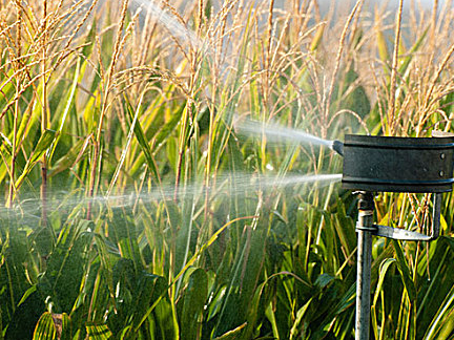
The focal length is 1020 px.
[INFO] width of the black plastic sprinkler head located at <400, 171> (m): 0.21
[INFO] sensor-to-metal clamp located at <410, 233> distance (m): 2.18
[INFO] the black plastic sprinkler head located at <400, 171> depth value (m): 2.12
